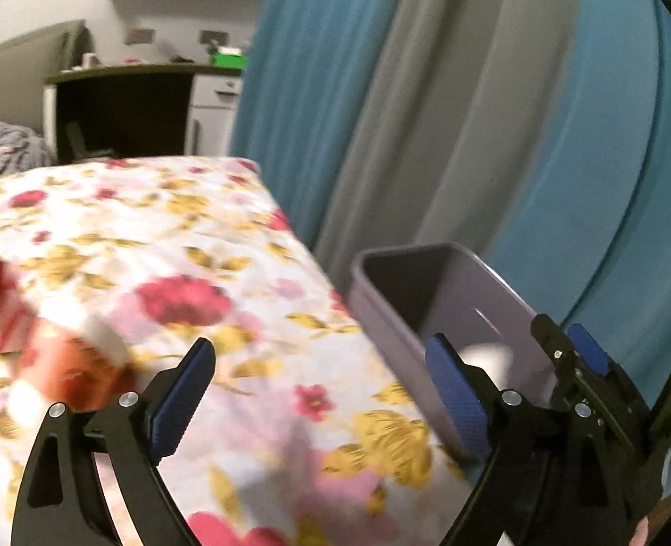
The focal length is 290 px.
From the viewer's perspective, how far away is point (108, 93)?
85.4 cm

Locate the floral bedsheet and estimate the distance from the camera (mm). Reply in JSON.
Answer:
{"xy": [211, 227], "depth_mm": 317}

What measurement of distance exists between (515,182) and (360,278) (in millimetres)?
272

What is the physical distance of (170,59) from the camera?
44.12 inches

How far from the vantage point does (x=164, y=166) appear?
16.06 inches

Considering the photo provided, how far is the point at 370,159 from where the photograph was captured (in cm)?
40.7

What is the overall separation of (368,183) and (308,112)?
0.923ft

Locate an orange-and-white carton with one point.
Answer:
(74,369)

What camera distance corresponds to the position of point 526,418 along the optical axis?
2.38 inches

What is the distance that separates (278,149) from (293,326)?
2.039 feet

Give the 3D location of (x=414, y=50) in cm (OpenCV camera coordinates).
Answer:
(11.3, -30.2, 29.7)

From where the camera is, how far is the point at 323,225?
0.573m

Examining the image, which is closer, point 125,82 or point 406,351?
point 406,351

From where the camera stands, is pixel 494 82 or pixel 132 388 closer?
pixel 132 388

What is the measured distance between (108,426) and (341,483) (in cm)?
15.3

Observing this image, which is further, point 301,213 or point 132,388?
point 301,213

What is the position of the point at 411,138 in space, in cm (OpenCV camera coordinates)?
(11.3, -19.5, 37.9)

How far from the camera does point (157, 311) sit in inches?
8.08

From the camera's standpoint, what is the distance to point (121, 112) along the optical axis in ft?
3.114

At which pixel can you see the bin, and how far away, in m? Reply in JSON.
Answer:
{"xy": [381, 322], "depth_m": 0.243}
